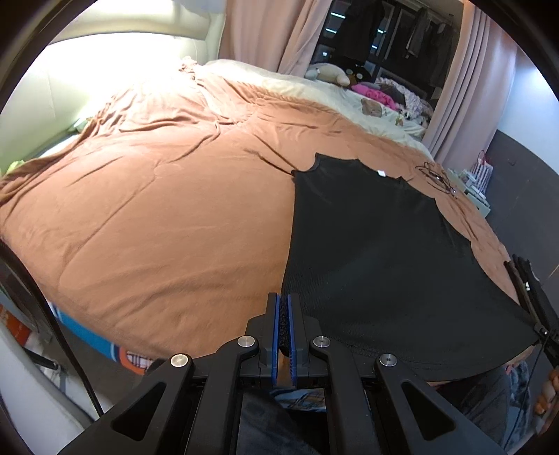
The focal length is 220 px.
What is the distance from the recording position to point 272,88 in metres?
0.857

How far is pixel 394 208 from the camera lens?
1.273 feet

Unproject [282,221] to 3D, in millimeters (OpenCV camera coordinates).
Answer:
(2, -29, 307)

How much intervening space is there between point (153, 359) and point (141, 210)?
7.62 inches

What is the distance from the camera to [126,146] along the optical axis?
1.186ft

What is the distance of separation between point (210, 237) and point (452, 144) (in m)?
2.011

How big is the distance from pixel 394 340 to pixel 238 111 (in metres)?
0.898

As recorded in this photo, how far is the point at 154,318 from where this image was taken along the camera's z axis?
0.158 m

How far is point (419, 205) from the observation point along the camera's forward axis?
43.7 centimetres

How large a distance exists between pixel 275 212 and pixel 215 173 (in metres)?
0.140

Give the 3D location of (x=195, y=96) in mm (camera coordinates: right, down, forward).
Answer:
(-305, -514, 596)

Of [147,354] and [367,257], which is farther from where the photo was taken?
[367,257]

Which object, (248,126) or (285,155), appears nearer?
(285,155)

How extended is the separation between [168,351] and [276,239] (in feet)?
0.601

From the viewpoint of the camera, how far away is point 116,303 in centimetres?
15.2

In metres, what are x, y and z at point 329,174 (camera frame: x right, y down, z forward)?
(0.099, -0.136, 0.419)

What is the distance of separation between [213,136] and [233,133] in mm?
84

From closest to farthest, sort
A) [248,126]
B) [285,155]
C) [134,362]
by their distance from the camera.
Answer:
[134,362], [285,155], [248,126]

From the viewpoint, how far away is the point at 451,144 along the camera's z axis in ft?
4.088

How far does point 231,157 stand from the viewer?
0.421 m

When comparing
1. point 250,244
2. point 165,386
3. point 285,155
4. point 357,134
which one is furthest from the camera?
point 357,134

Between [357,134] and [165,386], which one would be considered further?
[357,134]

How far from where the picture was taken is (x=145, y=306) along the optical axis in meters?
0.162
